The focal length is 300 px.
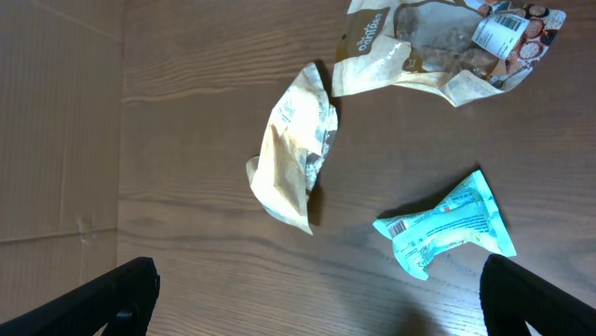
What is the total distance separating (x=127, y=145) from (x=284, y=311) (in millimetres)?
446

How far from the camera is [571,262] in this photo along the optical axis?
0.955 ft

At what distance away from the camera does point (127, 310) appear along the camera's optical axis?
0.270 feet

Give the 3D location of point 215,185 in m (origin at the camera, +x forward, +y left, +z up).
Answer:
(0.496, 0.139, -0.027)

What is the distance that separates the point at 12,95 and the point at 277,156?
0.456m

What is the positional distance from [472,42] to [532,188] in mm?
160

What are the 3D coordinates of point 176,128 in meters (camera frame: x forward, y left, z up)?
(0.541, 0.222, 0.072)

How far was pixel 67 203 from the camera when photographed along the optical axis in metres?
0.545

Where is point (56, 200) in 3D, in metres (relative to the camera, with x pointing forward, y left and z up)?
(0.531, 0.433, -0.056)

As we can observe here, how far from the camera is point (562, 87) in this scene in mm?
297

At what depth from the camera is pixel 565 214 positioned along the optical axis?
0.294 m

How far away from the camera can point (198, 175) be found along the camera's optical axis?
1.682 feet

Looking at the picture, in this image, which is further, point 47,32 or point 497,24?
point 47,32

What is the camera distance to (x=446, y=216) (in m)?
0.303

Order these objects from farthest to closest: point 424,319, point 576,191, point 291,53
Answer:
point 291,53, point 424,319, point 576,191

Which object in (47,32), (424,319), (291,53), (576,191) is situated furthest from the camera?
(47,32)

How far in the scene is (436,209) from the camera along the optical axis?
308 mm

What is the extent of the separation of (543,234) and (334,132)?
0.250m

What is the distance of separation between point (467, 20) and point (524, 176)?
17.7 cm

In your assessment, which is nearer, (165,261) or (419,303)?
(419,303)

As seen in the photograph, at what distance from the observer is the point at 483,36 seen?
0.303m

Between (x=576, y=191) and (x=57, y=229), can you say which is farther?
(x=57, y=229)

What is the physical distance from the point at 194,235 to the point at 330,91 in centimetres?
32.9
